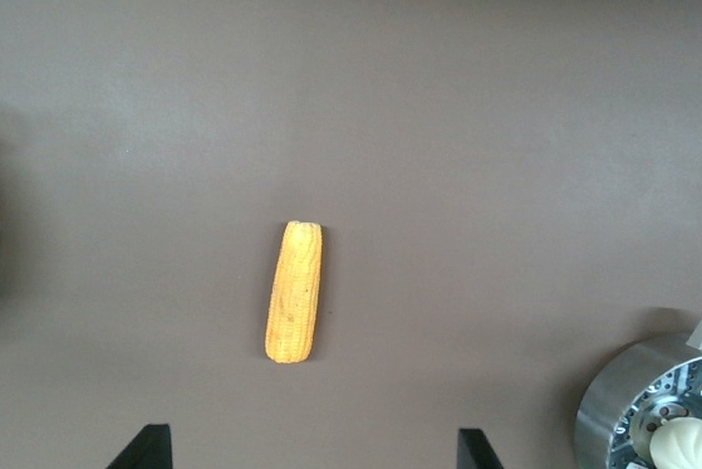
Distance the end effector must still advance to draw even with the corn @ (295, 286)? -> Estimated 34.8 cm.
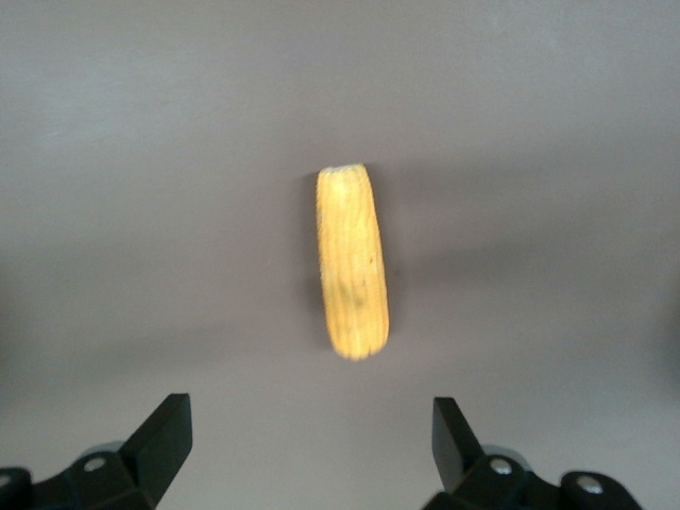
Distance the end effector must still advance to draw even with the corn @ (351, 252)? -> Estimated 14.7 cm.
